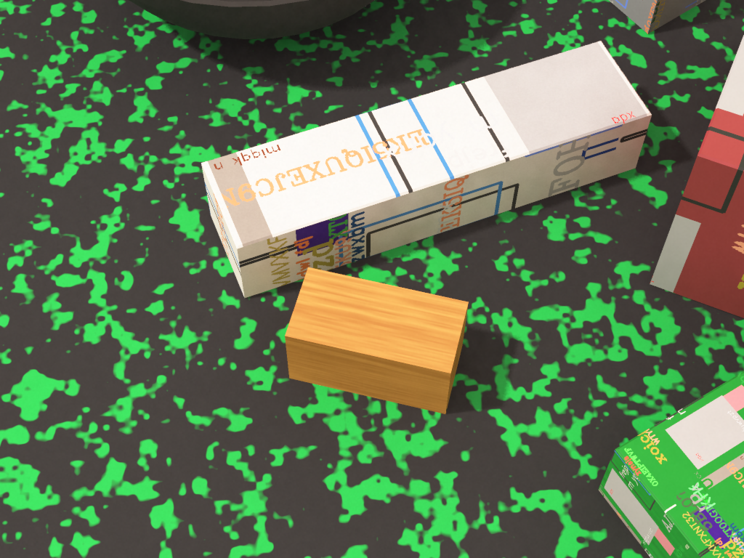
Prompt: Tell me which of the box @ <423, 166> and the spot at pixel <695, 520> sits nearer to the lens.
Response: That's the spot at pixel <695, 520>.

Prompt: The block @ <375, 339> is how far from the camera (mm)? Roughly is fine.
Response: About 443 mm from the camera.

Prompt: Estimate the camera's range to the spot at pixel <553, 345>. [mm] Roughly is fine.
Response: Around 479 mm.

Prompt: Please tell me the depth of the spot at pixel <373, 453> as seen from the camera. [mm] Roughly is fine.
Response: Roughly 454 mm from the viewpoint.

